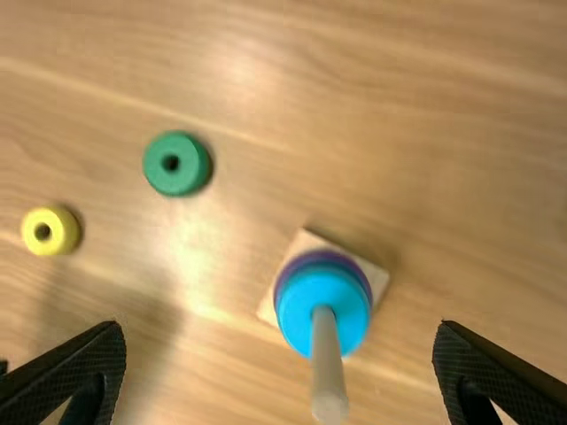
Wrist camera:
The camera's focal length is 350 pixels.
What's the range from the camera to the peg near <325, 355> (cm)?
Answer: 16.8
Is the spot at pixel <464, 355> located more distant from the camera compared to the spot at pixel <275, 284>?
Answer: No
I want to know how far the spot at pixel <286, 250> is from the camera. (in cm)
Answer: 30.6
Work out how far the spot at pixel <28, 287> is from the camera's viewpoint. (in cm)
Answer: 33.6
In this image, is the spot at pixel <311, 267> over 17 centimeters away from the camera?
Answer: Yes
is the camera less than 60 centimeters away from the spot at pixel <236, 15>
Answer: Yes
Guess how far the spot at pixel <474, 71> is from the lens. (in cm)
Answer: 28.5
how far is it the spot at pixel <311, 267> to the peg near <325, 355>
(in cm)
Answer: 8.7
